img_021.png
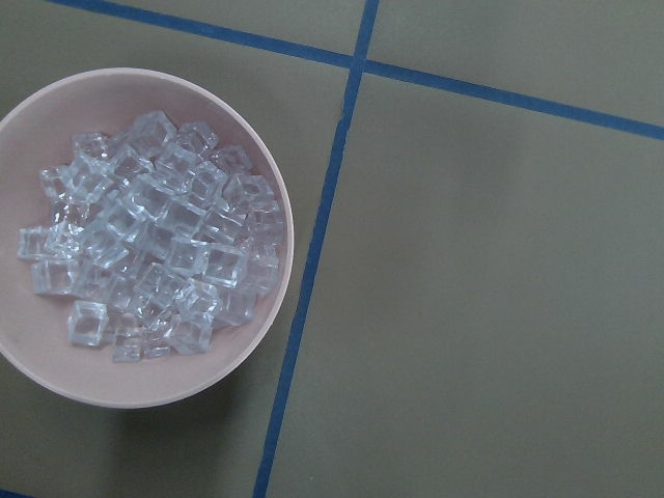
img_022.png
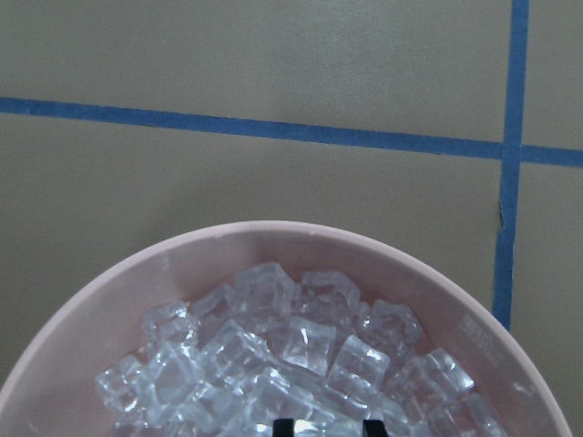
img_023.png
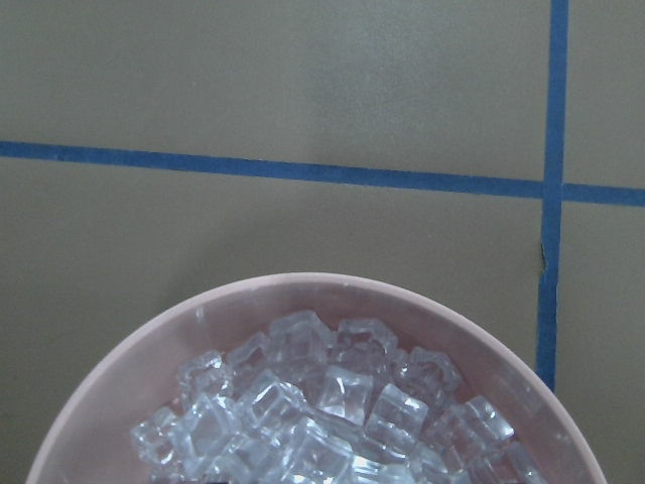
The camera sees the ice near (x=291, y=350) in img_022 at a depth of 18 cm.
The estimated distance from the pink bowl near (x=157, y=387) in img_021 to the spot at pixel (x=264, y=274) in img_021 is 10 cm.
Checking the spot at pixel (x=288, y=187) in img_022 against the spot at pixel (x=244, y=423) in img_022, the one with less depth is the spot at pixel (x=244, y=423) in img_022.
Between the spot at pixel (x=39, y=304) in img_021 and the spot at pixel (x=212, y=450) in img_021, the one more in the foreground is the spot at pixel (x=39, y=304) in img_021.
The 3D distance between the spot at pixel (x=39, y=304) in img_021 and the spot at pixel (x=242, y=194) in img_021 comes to 16 cm.
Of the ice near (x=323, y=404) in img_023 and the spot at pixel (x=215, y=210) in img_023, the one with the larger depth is the spot at pixel (x=215, y=210) in img_023.
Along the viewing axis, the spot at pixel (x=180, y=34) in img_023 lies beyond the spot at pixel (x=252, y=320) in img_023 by 9 cm.
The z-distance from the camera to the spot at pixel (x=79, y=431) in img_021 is 38 cm.
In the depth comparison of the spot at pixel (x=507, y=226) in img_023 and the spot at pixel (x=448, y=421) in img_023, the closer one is the spot at pixel (x=448, y=421) in img_023.
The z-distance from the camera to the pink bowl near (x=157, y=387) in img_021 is 30 cm.
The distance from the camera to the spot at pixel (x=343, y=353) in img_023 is 21 cm.
